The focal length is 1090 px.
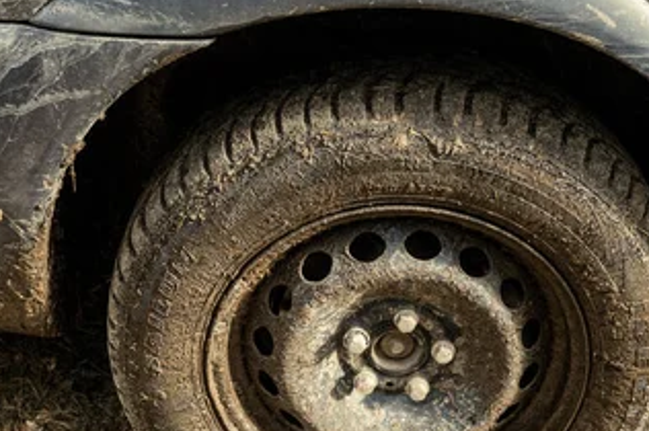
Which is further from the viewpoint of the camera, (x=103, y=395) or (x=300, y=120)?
(x=103, y=395)

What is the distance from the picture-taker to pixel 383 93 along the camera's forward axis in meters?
1.98

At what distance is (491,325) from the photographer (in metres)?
2.12

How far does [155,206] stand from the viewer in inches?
81.7

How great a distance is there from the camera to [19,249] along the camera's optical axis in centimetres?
206

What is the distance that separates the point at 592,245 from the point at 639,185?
15 centimetres

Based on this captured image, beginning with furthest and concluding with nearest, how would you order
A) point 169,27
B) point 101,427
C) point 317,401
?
point 101,427 > point 317,401 > point 169,27

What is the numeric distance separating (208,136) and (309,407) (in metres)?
0.58

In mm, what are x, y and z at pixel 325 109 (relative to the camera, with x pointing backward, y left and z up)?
(-1980, -3, 191)

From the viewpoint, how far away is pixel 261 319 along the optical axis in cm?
219

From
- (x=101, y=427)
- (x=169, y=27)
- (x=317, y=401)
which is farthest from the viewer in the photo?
(x=101, y=427)

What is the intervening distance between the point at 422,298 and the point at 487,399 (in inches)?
10.5

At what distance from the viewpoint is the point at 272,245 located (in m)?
2.07

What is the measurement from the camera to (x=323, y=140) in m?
1.97

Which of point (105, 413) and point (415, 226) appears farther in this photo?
point (105, 413)

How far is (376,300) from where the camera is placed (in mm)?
2149

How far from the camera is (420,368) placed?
222 centimetres

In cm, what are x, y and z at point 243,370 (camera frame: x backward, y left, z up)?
(-226, 17, -32)

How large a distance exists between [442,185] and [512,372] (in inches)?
17.4

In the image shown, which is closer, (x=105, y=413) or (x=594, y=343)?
(x=594, y=343)

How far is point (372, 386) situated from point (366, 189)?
441 millimetres

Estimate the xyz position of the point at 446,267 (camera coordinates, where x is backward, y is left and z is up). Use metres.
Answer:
(-2.08, -0.24, -0.10)

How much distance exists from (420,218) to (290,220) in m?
0.25
